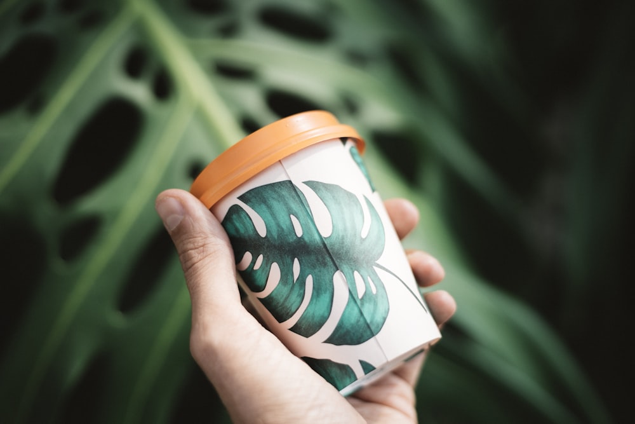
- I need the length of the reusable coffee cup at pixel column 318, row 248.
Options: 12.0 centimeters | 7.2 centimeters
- 12.0 centimeters
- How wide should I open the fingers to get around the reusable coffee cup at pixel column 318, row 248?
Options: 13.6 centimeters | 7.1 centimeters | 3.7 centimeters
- 7.1 centimeters
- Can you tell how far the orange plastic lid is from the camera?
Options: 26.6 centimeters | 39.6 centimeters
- 26.6 centimeters
